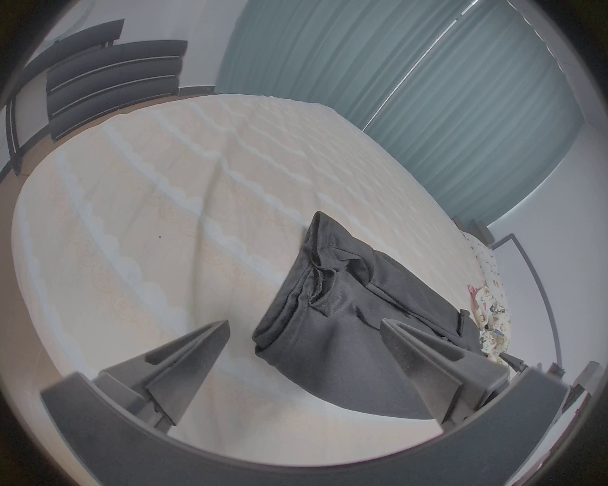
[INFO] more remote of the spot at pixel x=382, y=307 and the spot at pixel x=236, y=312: the spot at pixel x=382, y=307
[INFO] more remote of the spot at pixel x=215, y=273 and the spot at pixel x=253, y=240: the spot at pixel x=253, y=240
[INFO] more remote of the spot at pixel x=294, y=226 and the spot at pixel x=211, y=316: the spot at pixel x=294, y=226
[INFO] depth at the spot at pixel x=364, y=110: 105.8 cm
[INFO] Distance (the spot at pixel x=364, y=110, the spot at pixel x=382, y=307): 150.0 cm
